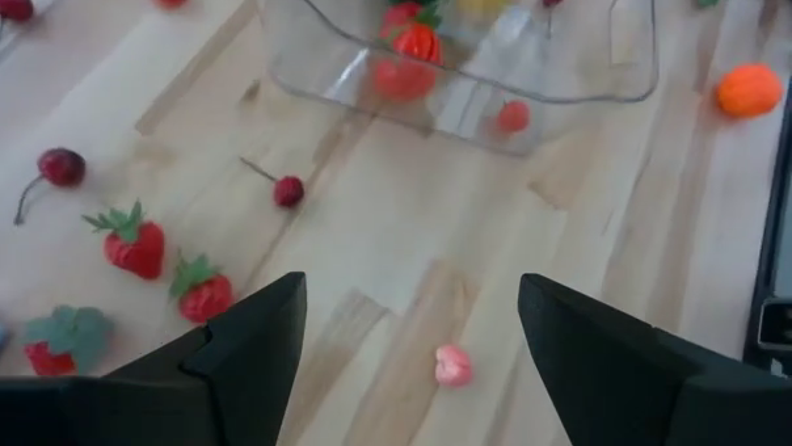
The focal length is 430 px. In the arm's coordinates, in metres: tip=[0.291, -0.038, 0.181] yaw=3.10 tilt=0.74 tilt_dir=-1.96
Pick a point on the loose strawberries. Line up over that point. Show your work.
Loose strawberries: at (140, 249)
Spot straight below the gripper: (309, 333)
Offset right in the picture: about -0.101 m
Offset up in the picture: about 0.042 m
Picture right, in the arm's axes = (cos(yaw), sin(yaw)) = (cos(3.10), sin(3.10)) = (-0.999, 0.042)
Picture up, in the arm's axes = (-sin(yaw), cos(yaw)) = (-0.042, -0.999)
Move = offset right * picture right + offset up * picture up = -0.101 * (-0.999, 0.042) + 0.042 * (-0.042, -0.999) = (0.099, -0.046) m
Target = tip + move = (0.291, -0.038) + (0.099, -0.046) = (0.390, -0.084) m
Length of the move = sqrt(0.099^2 + (-0.046)^2) = 0.109 m
Lined up to begin with (within 0.02 m)? 0.109 >= 0.02, so no
